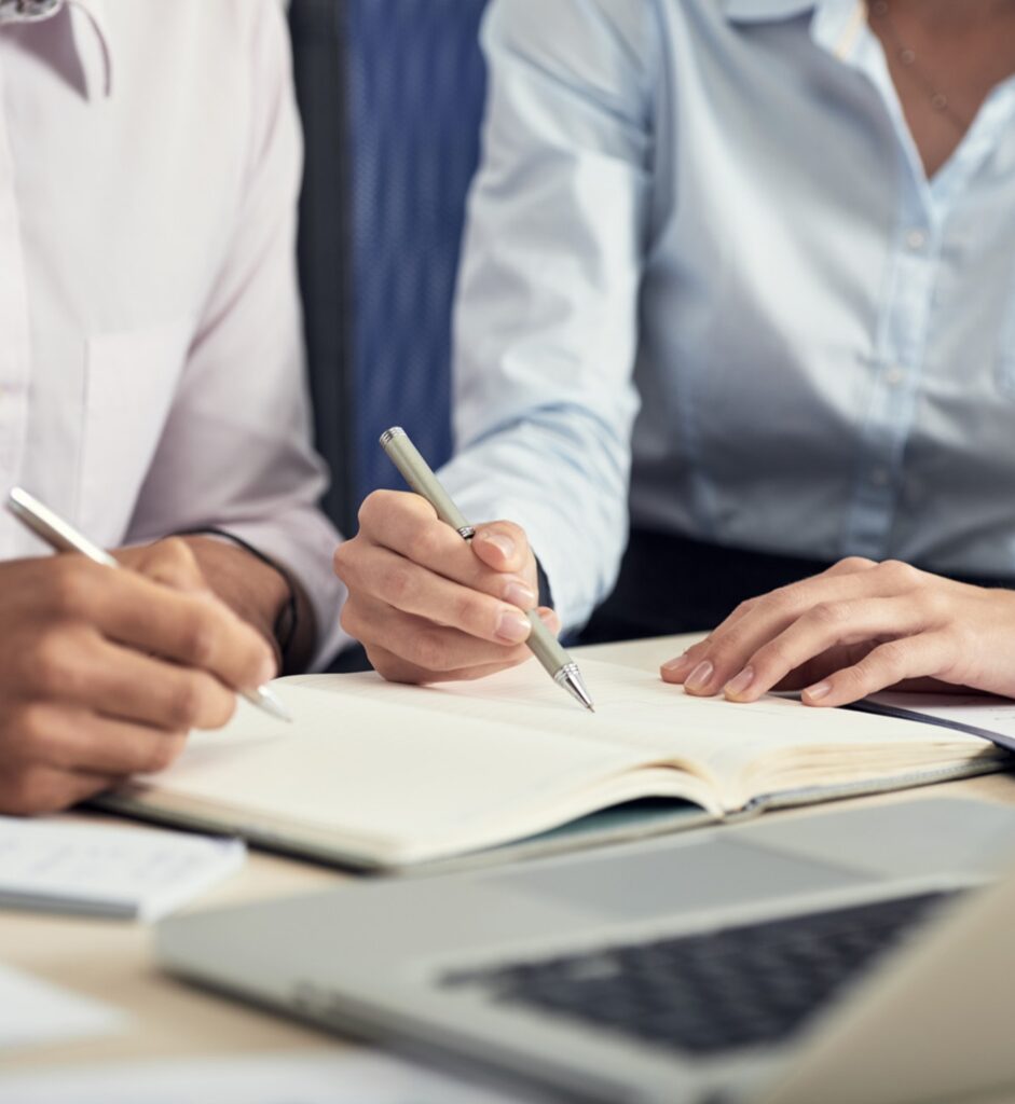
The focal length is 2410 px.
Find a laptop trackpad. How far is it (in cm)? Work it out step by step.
Position in the image: (683, 880)
Opposite edges: (513, 886), (872, 877)
Size in the image = √((872 − 513)² + (886 − 877)²) = 359 px
Physical size ≈ 9.5 cm
Depth = focal length × physical size ÷ size in the image = 2410 × 9.5 ÷ 359 = 63.8 cm
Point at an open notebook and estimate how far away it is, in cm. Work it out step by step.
Position in the image: (521, 759)
Opposite edges: (110, 798), (1005, 751)
Size in the image = √((1005 − 110)² + (798 − 751)²) = 896 px
Physical size ≈ 27.9 cm
Depth = focal length × physical size ÷ size in the image = 2410 × 27.9 ÷ 896 = 75.0 cm
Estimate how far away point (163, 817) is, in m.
0.714
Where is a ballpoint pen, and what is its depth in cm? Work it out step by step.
Position in the image: (95, 553)
Opposite edges: (11, 494), (291, 719)
Size in the image = √((291 − 11)² + (719 − 494)²) = 359 px
Physical size ≈ 10.9 cm
Depth = focal length × physical size ÷ size in the image = 2410 × 10.9 ÷ 359 = 73.2 cm
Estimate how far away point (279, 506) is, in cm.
122.2
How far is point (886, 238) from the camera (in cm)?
123.0
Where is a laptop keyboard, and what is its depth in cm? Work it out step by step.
Position in the image: (707, 977)
Opposite edges: (442, 981), (946, 898)
Size in the image = √((946 − 442)² + (981 − 898)²) = 511 px
Physical size ≈ 11.9 cm
Depth = focal length × physical size ÷ size in the image = 2410 × 11.9 ÷ 511 = 56.1 cm
